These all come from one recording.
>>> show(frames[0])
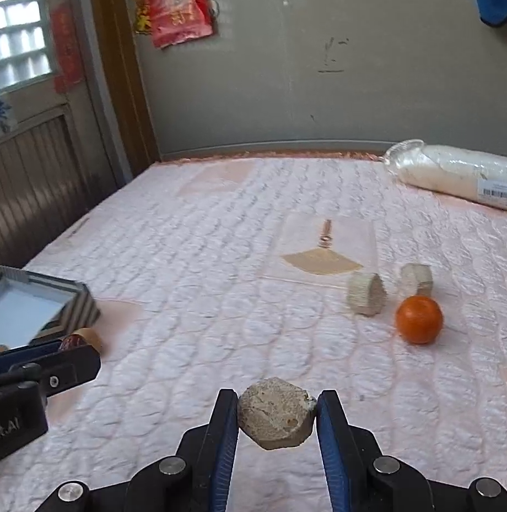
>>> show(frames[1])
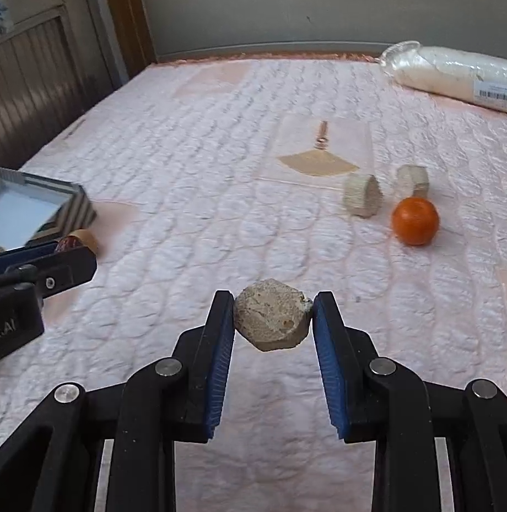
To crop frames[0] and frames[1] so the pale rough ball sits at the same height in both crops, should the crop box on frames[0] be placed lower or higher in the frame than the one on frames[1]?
lower

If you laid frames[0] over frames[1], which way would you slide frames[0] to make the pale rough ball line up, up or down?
up

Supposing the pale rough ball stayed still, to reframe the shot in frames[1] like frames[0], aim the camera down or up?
up

